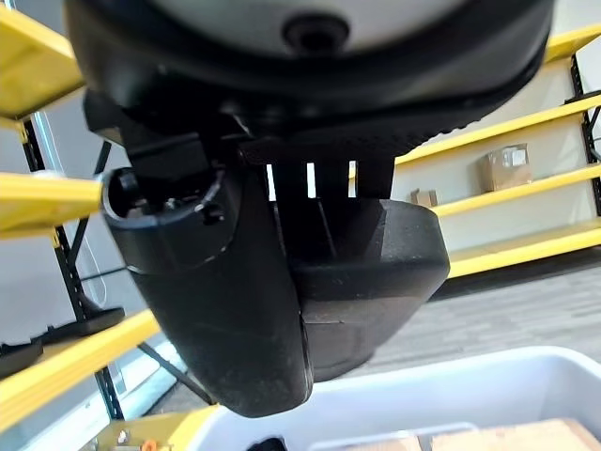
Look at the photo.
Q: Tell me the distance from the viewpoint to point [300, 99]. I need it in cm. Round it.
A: 5 cm
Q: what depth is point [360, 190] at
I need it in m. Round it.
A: 0.11 m
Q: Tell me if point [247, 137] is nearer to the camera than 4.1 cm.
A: Nope
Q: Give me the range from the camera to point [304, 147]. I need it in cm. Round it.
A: 7 cm
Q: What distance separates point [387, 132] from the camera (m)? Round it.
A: 0.06 m
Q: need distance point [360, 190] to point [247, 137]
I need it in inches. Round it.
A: 2 in
